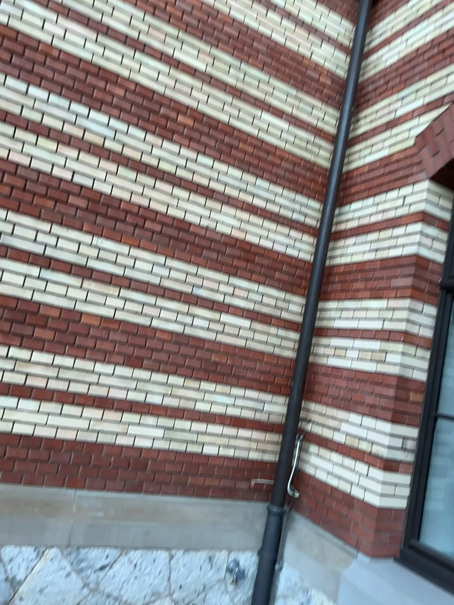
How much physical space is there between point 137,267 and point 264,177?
125 cm

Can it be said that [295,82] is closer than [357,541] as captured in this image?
No

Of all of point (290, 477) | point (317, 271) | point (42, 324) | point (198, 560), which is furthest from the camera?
point (317, 271)

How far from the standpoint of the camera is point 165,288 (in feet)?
11.2

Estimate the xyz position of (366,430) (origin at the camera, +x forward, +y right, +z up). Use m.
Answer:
(3.16, 0.89, -0.85)

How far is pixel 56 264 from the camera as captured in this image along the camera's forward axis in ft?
10.1

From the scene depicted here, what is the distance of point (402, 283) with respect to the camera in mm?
3258

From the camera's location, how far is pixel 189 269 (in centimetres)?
349

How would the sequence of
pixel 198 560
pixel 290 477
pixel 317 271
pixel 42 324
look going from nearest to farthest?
pixel 42 324 → pixel 198 560 → pixel 290 477 → pixel 317 271

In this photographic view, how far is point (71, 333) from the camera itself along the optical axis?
311 cm

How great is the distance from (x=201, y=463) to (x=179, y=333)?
0.92m

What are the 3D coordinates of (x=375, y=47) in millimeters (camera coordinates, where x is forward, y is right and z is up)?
(3967, 1189, 1976)

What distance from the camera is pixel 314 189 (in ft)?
13.1

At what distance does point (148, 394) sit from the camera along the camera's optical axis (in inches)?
131

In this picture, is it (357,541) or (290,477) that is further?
(290,477)

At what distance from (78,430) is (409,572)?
6.94 ft

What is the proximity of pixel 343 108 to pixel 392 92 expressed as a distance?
1.50 feet

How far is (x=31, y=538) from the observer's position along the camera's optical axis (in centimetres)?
286

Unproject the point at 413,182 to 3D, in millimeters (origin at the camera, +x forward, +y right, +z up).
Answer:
(3312, 1244, 756)

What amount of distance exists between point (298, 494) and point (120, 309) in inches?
70.9

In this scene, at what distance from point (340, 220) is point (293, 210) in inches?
15.0

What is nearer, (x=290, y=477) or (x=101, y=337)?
(x=101, y=337)

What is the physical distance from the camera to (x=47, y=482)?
300 cm
